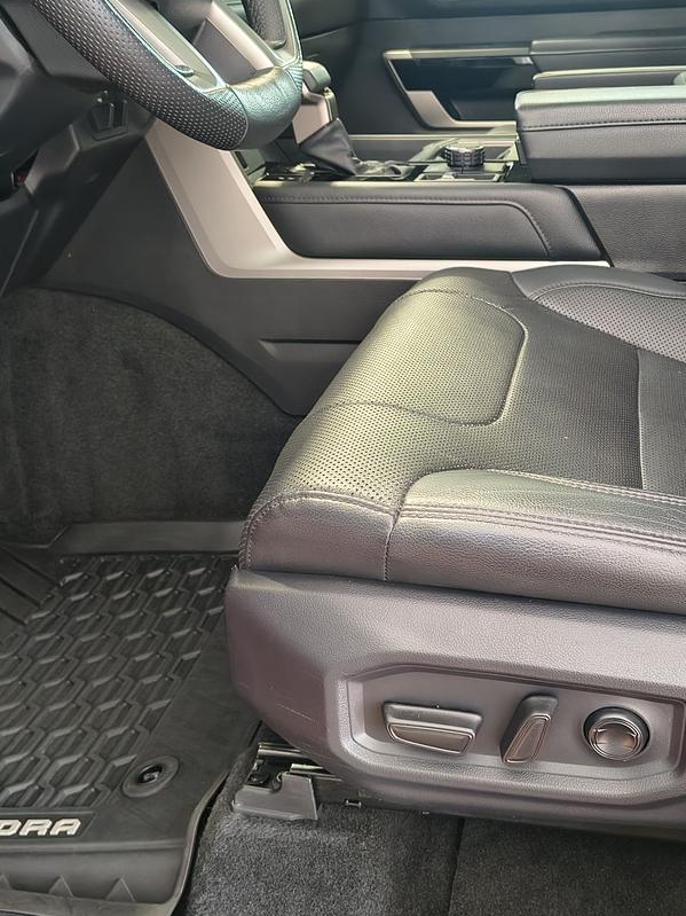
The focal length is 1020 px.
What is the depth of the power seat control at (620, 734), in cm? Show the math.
Edge pixels: (583, 734), (650, 735)
Real size ~ 5.0 cm
Apparent size = sqrt((650 - 583)**2 + (735 - 734)**2) = 67 px
Depth = focal length * real size / apparent size = 1020 * 5.0 / 67 = 76.1 cm
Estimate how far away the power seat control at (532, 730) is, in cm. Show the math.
Edge pixels: (544, 695), (513, 765)
Real size ~ 5.8 cm
Apparent size = sqrt((544 - 513)**2 + (765 - 695)**2) = 77 px
Depth = focal length * real size / apparent size = 1020 * 5.8 / 77 = 76.8 cm
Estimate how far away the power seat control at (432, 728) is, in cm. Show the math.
Edge pixels: (382, 712), (479, 727)
Real size ~ 7.6 cm
Apparent size = sqrt((479 - 382)**2 + (727 - 712)**2) = 98 px
Depth = focal length * real size / apparent size = 1020 * 7.6 / 98 = 79.1 cm
